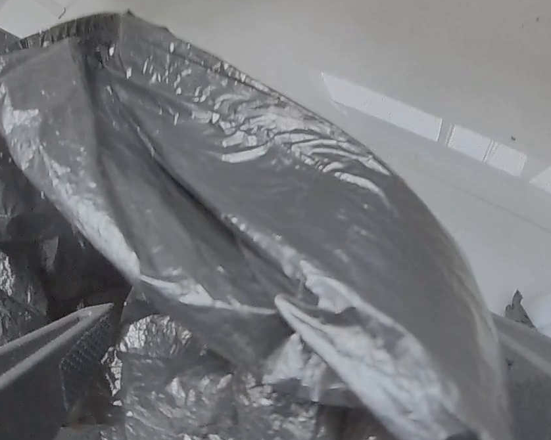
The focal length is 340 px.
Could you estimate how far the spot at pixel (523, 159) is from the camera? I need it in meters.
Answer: It's roughly 0.272 m from the lens.
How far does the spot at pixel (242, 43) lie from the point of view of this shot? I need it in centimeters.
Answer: Maybe 40.1 cm.
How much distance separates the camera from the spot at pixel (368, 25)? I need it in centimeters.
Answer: About 34.0 cm from the camera.
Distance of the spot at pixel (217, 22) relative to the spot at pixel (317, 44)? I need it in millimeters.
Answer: ~165 mm
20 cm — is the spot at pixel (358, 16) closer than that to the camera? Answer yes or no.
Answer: no
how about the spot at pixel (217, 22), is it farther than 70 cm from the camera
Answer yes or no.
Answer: no
